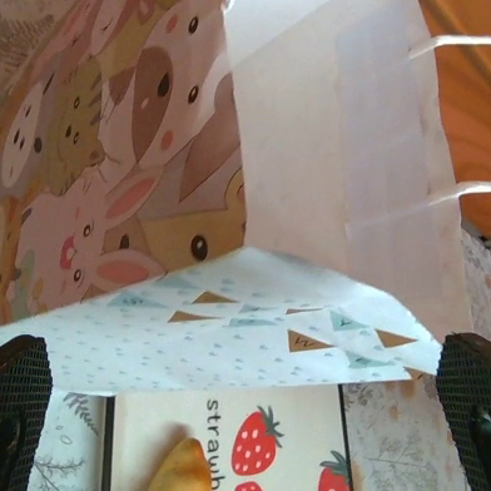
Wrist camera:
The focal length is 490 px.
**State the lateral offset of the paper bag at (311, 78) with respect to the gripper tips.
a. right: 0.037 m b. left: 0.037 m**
a.

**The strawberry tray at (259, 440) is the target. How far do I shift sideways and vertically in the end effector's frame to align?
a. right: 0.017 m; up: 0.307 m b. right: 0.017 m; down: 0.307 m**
b.

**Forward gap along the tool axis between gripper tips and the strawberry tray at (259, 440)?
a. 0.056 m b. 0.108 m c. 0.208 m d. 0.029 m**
c.

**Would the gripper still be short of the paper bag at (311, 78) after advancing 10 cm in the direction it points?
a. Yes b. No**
a.

